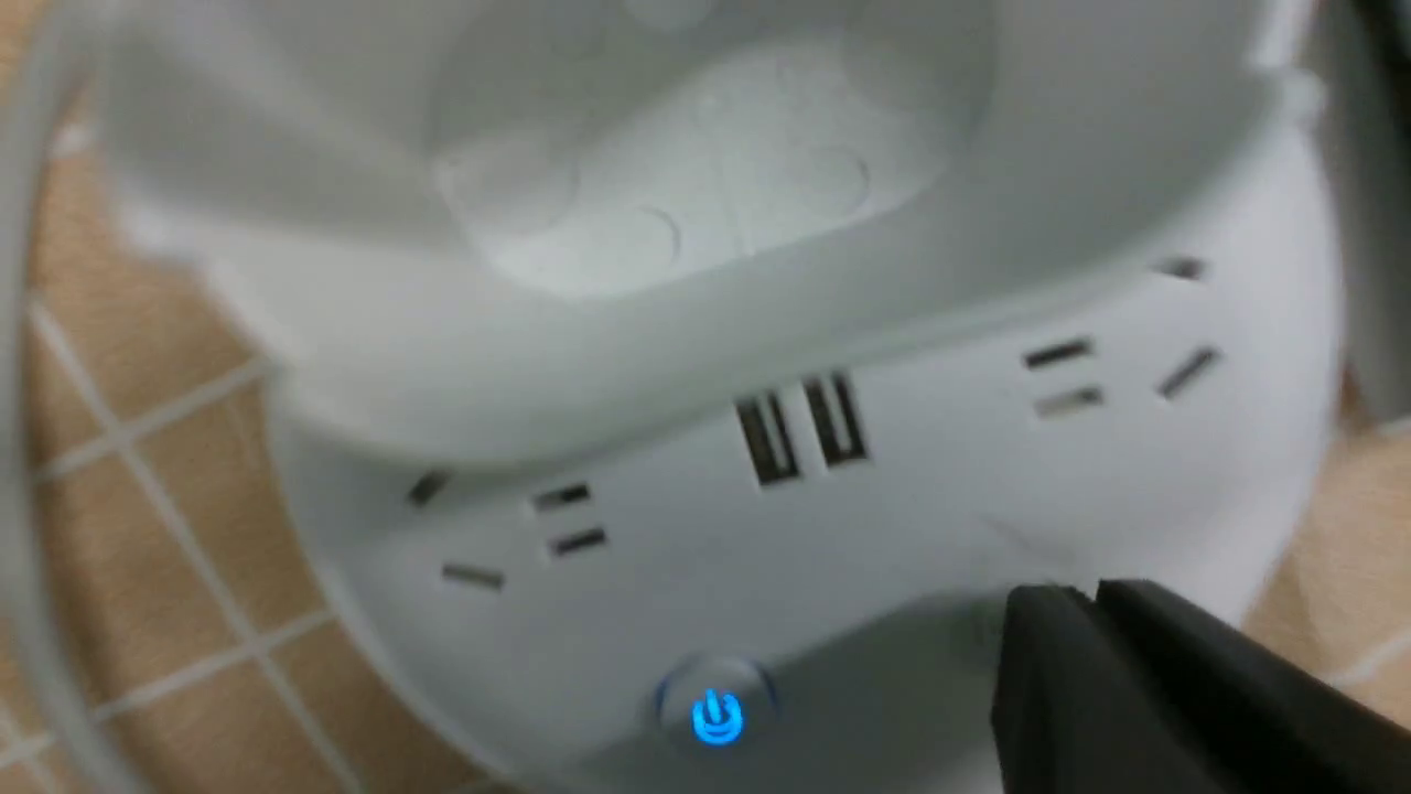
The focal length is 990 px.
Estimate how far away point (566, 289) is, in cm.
12.1
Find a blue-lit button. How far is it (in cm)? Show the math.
Pixel: (718, 704)
Edges: (657, 705), (776, 705)
Size in pixels = 776 - 657 = 119 px
True size: about 1.6 cm
Distance from the camera = focal length * true size / size in pixels = 990 * 1.6 / 119 = 13.3 cm
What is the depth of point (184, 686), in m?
0.17
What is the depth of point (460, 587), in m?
0.13
